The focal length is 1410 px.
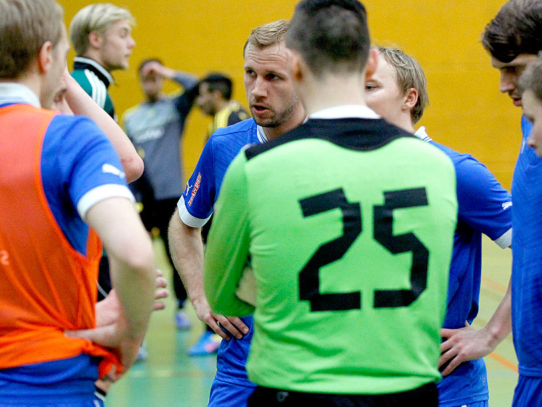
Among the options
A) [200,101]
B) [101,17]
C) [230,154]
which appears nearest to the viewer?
[230,154]

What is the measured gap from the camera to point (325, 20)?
3.13m

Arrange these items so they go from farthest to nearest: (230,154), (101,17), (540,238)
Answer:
(101,17)
(230,154)
(540,238)

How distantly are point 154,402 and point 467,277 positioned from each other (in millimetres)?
5223

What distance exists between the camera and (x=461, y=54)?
21.3 metres

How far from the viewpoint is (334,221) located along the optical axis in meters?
2.95

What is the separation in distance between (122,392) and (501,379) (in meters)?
2.74

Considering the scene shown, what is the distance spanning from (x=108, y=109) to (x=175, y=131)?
5105mm

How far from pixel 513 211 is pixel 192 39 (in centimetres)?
1706

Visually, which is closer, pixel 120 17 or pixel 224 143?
pixel 224 143

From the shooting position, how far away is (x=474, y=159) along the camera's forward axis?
15.1ft

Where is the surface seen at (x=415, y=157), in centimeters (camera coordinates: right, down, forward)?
(32, -10, 309)

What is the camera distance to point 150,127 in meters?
13.9

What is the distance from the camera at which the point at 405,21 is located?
2124 cm

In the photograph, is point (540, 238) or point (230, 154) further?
point (230, 154)

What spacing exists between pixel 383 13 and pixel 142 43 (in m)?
3.65

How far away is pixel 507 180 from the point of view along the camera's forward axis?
21.4 meters

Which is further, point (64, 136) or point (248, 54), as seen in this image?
point (248, 54)

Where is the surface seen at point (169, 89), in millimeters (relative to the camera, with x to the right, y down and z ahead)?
(-1513, -1697, 20981)

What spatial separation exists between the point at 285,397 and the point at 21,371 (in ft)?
1.91

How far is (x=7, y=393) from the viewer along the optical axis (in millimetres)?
3037

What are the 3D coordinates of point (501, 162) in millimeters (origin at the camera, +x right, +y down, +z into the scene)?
(3483, -621, 21372)

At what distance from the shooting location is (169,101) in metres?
14.2
